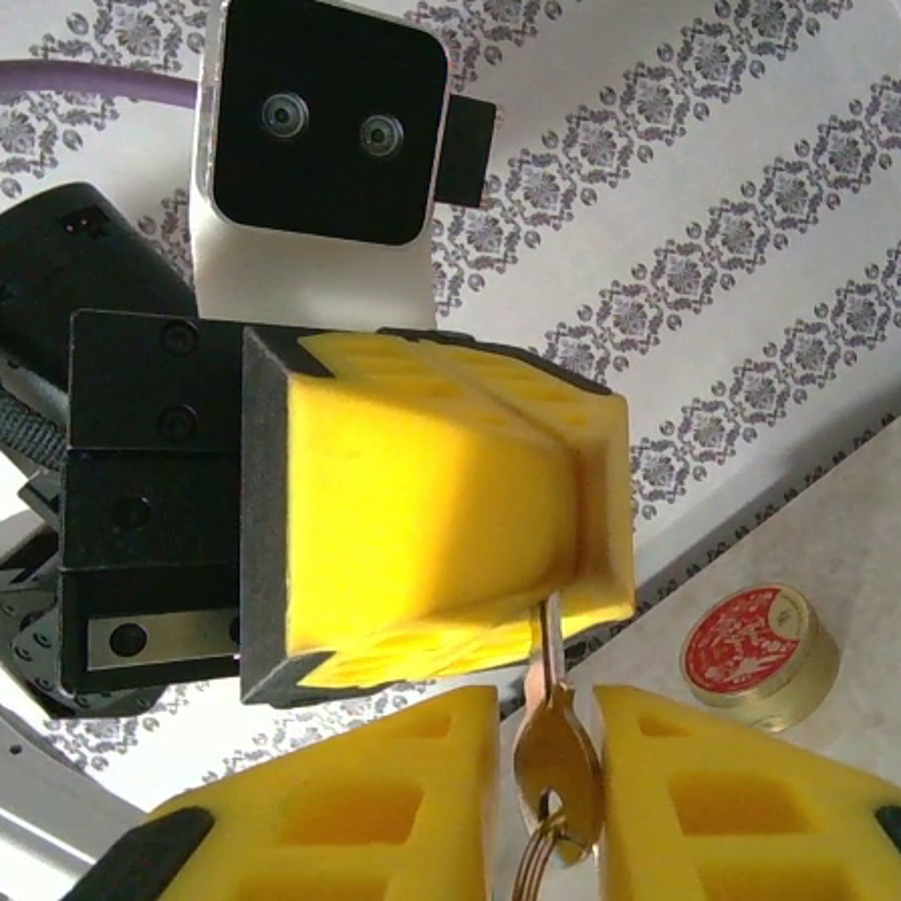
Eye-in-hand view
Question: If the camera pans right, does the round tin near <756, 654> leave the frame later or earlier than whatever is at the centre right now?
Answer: later

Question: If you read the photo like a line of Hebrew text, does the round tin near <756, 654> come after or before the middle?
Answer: before

